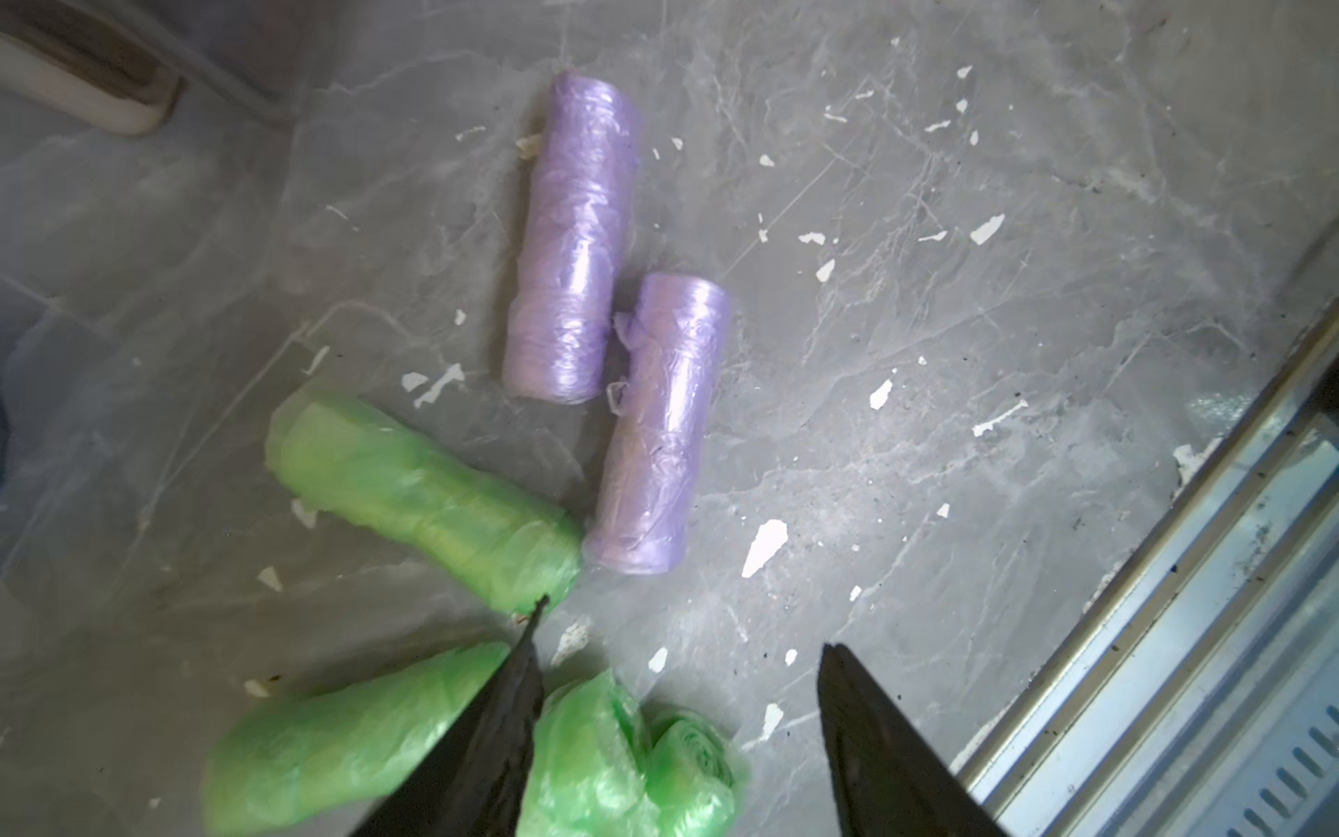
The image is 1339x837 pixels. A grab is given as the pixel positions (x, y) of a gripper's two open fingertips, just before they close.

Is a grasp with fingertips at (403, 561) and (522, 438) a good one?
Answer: Yes

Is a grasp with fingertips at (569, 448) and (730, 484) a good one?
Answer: Yes

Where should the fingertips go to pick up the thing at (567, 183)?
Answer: [[569, 439], [693, 252]]

